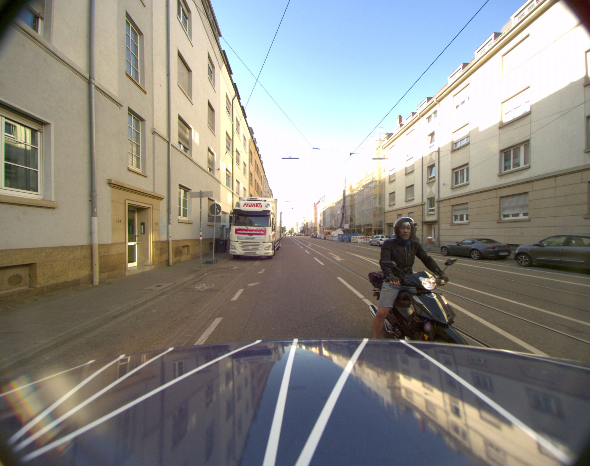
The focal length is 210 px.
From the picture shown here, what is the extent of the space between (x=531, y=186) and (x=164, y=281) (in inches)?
784

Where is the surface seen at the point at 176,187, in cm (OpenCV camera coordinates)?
(-565, -227, 978)

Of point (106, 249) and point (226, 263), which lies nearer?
point (106, 249)

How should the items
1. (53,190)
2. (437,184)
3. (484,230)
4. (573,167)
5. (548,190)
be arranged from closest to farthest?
(53,190) → (573,167) → (548,190) → (484,230) → (437,184)

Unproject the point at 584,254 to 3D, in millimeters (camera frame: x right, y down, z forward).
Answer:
(10663, 691, 7667)

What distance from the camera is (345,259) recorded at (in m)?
12.5

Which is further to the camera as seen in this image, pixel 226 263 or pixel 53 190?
pixel 226 263

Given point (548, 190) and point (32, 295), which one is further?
point (548, 190)

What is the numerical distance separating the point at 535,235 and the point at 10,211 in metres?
21.3

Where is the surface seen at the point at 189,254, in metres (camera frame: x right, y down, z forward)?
(-5.74, 1.03, 11.10)

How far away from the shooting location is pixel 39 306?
437 centimetres

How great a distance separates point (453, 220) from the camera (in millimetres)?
18495

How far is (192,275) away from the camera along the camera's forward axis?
784 centimetres

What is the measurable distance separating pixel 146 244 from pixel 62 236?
299 centimetres

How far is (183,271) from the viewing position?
8.62 m

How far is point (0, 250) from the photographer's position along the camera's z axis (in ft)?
12.5

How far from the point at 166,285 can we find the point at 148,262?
7.20ft

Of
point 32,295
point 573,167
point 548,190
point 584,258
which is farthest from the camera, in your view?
point 548,190

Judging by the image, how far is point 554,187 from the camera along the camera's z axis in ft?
37.4

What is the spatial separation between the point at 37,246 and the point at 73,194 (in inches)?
57.3

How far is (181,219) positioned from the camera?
10.8 metres

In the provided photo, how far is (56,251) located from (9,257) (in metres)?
0.81

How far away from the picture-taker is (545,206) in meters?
11.8
